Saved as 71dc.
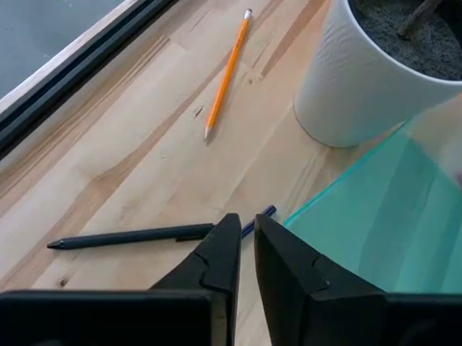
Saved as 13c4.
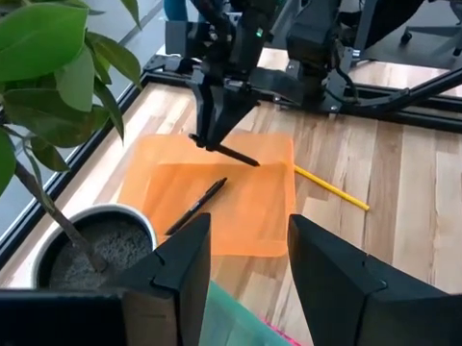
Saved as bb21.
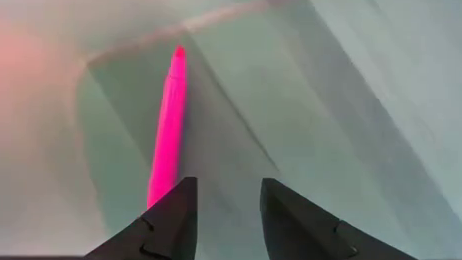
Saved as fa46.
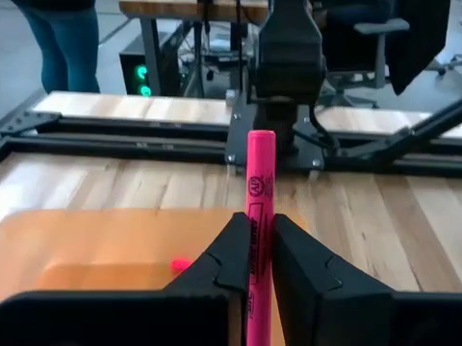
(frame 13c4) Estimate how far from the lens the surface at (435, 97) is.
0.568 meters
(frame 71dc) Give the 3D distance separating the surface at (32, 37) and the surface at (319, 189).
1.453 meters
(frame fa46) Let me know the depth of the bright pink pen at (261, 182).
0.097 meters
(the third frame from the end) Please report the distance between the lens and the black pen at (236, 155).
0.504 meters
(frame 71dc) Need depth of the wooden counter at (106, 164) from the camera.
0.277 meters
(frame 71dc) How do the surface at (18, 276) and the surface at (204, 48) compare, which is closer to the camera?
The surface at (18, 276)
